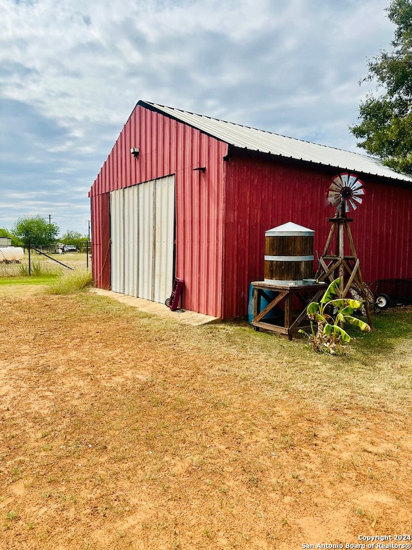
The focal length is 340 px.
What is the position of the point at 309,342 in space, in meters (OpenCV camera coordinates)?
(1.60, 1.04, 5.29)

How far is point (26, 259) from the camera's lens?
2494 cm

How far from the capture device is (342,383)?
153 inches

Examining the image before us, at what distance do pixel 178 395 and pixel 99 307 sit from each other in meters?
5.23

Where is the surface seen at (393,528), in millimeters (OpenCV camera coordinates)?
(1015, 1369, 1863)

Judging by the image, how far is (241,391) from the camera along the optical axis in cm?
365

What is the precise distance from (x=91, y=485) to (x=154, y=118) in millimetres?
8047

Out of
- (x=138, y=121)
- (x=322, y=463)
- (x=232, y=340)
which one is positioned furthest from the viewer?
(x=138, y=121)

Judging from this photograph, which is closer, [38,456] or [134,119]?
[38,456]

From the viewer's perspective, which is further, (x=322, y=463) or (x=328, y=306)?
(x=328, y=306)

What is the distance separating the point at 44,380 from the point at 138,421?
5.17 feet

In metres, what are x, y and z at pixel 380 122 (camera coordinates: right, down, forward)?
(7.59, -6.62, 14.95)

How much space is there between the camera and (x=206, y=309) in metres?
6.99

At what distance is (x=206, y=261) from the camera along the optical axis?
22.8 feet

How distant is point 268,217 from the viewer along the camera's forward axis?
281 inches

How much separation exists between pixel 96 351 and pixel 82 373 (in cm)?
85

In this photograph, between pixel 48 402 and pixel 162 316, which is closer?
pixel 48 402

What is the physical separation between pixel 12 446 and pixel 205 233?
5.05m

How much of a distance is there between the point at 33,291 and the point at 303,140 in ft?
34.7

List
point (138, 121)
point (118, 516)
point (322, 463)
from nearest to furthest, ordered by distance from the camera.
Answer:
point (118, 516) → point (322, 463) → point (138, 121)

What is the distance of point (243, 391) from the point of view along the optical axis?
3.65m

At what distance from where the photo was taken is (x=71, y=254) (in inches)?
1686

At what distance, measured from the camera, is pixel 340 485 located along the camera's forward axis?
221 centimetres
